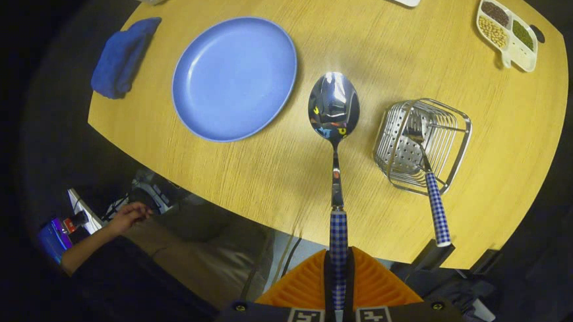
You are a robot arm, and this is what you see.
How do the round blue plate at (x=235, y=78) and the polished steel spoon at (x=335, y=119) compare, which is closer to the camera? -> the polished steel spoon
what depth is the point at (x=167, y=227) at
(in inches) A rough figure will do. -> 18 inches
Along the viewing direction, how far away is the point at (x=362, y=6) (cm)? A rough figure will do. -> 23 centimetres
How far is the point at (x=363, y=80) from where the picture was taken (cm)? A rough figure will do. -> 26 centimetres
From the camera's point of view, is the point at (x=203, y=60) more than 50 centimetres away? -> no
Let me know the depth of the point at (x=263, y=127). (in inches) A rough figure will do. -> 11 inches
